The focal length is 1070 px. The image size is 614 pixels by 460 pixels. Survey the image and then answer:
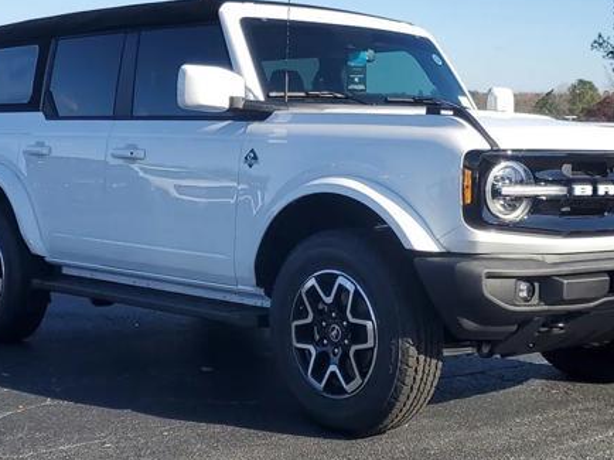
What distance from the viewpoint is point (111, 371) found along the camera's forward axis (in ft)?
20.2

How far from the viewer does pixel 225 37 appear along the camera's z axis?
561 cm

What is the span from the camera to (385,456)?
4.47 meters

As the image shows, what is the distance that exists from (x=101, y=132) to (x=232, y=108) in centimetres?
121

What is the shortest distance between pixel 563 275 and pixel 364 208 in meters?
0.90

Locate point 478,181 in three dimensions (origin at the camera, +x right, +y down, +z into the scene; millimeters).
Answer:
(684, -191, 4229)

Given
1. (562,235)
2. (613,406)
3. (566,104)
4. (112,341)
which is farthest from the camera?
(566,104)

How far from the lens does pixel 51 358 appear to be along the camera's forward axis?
6.53 metres

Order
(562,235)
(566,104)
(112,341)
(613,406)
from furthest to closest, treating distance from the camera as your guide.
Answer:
(566,104) > (112,341) > (613,406) > (562,235)

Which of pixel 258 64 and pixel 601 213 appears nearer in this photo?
pixel 601 213

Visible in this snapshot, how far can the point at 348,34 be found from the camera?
6.09 m

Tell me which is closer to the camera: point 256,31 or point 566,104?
point 256,31

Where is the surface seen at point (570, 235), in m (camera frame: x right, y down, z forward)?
(1.10, 0.02, 4.42)

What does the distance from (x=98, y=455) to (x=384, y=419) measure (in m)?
1.21

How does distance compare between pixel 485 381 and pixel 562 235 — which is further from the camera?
pixel 485 381

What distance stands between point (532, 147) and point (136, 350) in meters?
3.34

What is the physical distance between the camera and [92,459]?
4478mm

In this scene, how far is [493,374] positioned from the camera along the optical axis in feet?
20.0

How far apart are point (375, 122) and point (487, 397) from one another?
174 cm

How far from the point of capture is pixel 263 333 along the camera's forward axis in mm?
7418

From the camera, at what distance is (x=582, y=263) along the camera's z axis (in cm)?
440

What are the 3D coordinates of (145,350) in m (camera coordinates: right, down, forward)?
(-1.02, 0.76, 6.80)

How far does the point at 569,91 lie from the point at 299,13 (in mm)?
36173
